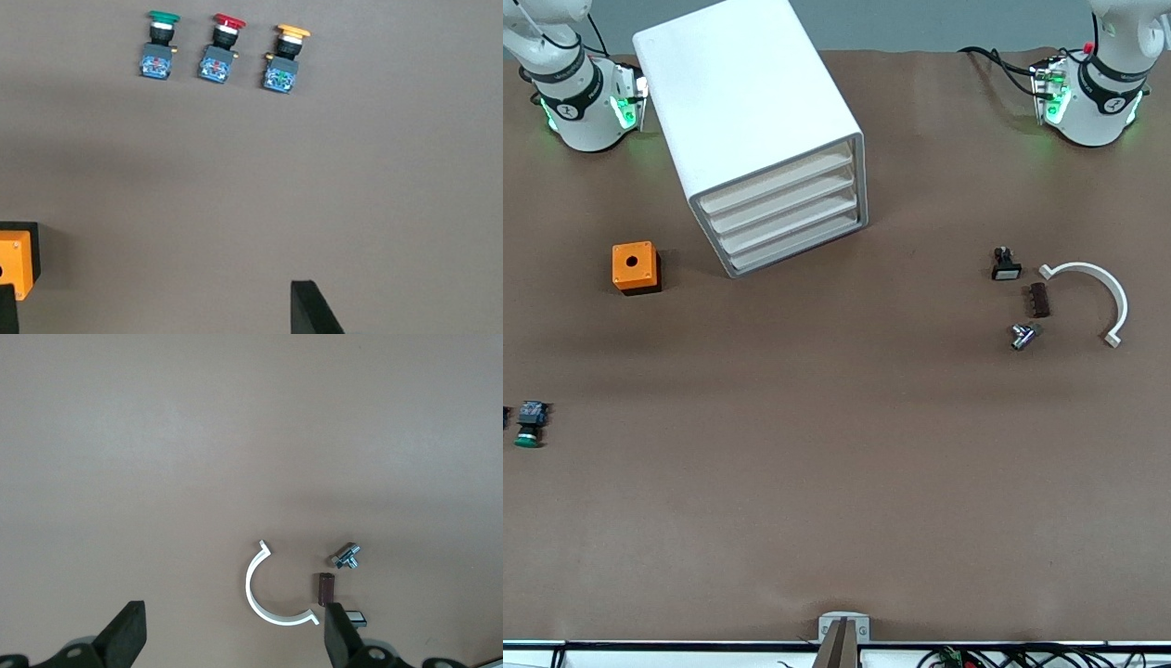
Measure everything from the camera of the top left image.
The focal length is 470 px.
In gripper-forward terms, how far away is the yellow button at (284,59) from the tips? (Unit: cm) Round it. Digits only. 39
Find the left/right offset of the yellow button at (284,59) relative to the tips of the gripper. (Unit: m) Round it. right by 0.13
